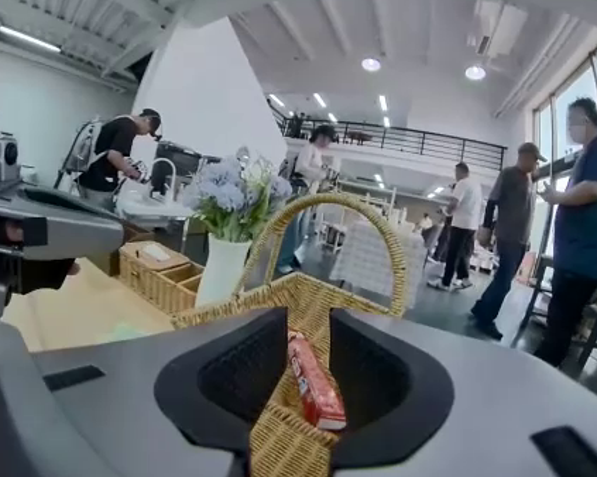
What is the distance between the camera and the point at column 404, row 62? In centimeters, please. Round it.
About 367 centimeters.
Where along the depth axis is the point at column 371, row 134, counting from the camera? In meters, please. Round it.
The point at column 371, row 134 sits about 5.10 meters away.
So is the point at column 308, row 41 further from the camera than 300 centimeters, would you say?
yes
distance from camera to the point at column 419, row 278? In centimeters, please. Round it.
I'd estimate 150 centimeters.
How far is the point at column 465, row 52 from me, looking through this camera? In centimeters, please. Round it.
Roughly 257 centimeters from the viewpoint.
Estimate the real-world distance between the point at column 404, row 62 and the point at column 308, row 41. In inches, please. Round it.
It's about 94 inches.
